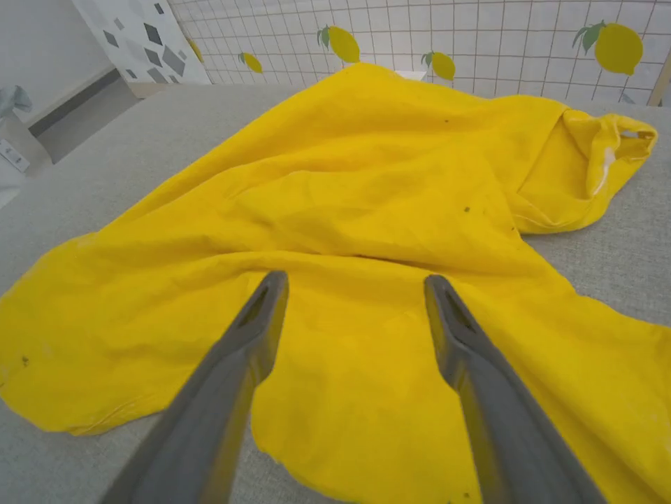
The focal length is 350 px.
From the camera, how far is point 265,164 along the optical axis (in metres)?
0.262

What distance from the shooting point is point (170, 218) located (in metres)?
0.251

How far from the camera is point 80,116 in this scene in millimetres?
1572

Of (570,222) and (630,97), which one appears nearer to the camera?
(570,222)

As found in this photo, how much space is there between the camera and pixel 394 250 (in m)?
0.184

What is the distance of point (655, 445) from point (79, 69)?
2196 mm

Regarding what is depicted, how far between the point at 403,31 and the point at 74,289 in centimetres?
80.4

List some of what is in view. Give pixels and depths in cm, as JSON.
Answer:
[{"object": "garment", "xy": [351, 231], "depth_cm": 19.0}]

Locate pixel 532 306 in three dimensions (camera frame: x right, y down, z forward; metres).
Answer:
(0.094, 0.026, 0.163)

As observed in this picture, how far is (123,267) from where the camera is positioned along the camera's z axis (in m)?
0.245

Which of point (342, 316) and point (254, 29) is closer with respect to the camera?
point (342, 316)

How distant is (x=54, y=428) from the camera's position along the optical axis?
198mm

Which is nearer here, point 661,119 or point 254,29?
point 661,119

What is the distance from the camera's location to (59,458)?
0.192 meters

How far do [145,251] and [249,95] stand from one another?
0.277m

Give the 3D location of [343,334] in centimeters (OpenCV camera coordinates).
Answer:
(0.5, 4.3, 18.2)

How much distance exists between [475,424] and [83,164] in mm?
504

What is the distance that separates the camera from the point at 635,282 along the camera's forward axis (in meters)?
0.167
